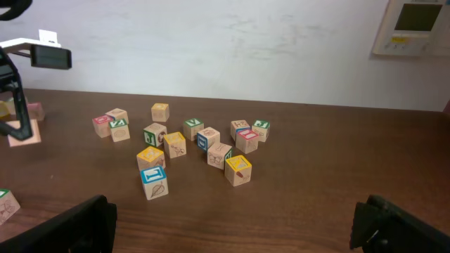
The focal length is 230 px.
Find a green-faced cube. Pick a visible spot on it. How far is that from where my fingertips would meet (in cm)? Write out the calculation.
Where the fingertips would meet: pixel (222, 209), depth ≈ 9.5 cm
Green-faced cube: pixel (193, 125), depth ≈ 43.3 cm
Ahead = object depth − fingertip depth = 43.3 − 9.5 = 33.8 cm
Right of the fingertips ≈ -5.6 cm
Down from the fingertips ≈ -3.6 cm
Total distance = √(ahead² + right² + down²) = √(33.8² + (-5.6)² + (-3.6)²) = 34.4 cm
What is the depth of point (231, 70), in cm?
58.7
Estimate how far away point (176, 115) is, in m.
0.53
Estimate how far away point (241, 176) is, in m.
0.33
